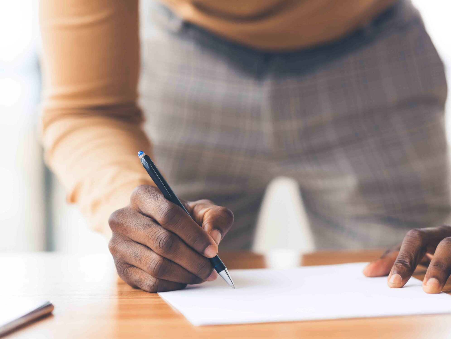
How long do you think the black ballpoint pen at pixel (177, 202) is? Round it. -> 6in
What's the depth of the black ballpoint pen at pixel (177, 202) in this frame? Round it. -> 25in
